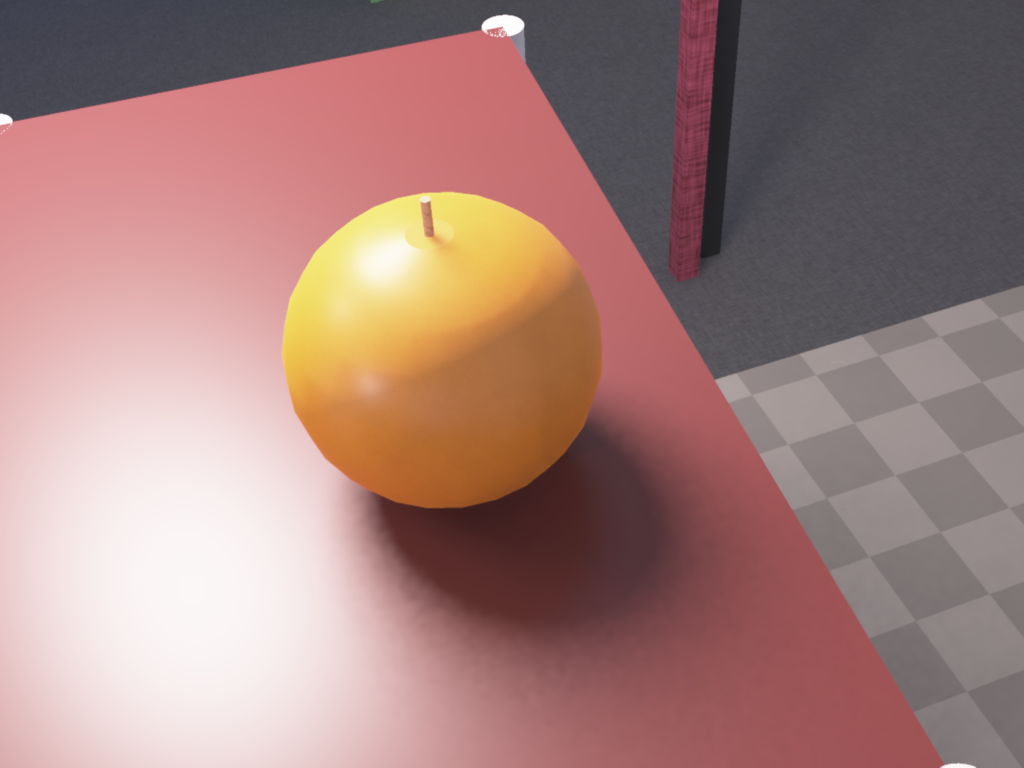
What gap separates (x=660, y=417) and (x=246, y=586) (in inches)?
4.82

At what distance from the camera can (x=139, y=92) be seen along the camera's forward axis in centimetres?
233.6

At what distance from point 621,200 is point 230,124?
1591 mm

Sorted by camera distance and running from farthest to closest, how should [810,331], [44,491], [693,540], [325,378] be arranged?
[810,331]
[44,491]
[693,540]
[325,378]

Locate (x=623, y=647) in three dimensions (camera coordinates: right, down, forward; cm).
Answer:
(2.7, 6.3, 29.6)

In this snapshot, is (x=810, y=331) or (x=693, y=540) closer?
(x=693, y=540)

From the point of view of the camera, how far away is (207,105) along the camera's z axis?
1.569ft

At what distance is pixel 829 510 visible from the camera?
0.720m

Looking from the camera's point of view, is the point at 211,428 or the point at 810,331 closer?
the point at 211,428

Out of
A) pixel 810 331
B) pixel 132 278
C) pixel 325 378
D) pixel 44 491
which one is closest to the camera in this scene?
pixel 325 378

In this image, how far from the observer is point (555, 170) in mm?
436

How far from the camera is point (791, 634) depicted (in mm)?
297

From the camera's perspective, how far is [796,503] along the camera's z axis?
0.725 m

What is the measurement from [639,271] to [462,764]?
0.177 metres

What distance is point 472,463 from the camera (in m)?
0.290

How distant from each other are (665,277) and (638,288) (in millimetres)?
1507

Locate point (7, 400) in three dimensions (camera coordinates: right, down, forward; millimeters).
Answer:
(-150, 5, 368)

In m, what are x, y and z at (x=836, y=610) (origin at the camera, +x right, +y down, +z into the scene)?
(0.079, 0.055, 0.301)

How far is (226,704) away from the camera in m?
0.291

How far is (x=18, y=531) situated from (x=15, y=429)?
40mm

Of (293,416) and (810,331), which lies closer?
(293,416)

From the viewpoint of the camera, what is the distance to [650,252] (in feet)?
6.306

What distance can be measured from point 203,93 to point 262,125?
0.036 metres
